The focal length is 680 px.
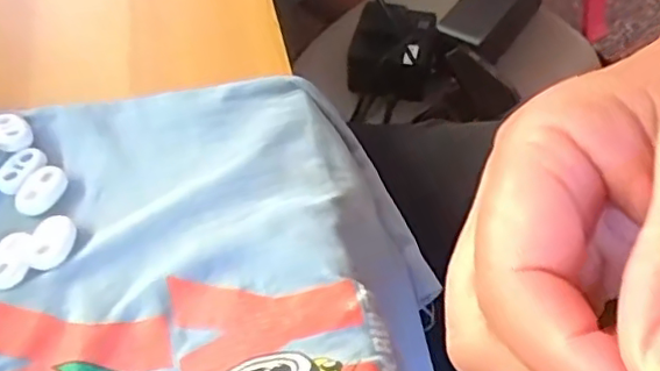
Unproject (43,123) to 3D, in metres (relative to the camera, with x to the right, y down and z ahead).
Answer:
(-0.124, -0.027, 0.300)

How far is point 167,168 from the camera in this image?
0.28 metres

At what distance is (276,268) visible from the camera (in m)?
0.25

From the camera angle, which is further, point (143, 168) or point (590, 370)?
point (143, 168)

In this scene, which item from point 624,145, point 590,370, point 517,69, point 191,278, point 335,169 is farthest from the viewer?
point 517,69

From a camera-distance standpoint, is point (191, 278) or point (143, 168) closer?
point (191, 278)

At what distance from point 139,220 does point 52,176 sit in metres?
0.04

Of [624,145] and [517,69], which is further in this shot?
[517,69]

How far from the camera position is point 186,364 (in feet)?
0.75

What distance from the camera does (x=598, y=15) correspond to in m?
1.04

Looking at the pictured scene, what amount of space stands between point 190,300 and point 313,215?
5.3cm

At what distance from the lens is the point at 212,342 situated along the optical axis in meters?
0.23

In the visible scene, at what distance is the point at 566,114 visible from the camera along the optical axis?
14.7 cm

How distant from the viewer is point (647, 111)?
0.480 feet

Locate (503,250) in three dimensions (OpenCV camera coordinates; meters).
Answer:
(0.035, 0.013, 0.136)

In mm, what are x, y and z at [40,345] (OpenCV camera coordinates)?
(-98, 54, 238)

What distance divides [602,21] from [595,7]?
2.5cm

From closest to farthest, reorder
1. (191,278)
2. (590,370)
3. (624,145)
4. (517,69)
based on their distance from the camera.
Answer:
(590,370), (624,145), (191,278), (517,69)

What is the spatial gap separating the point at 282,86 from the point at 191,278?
96 millimetres

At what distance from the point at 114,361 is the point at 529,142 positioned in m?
0.16

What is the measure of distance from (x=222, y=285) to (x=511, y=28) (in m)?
0.47

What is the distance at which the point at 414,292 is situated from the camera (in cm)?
27.9

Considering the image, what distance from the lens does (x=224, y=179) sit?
0.896ft
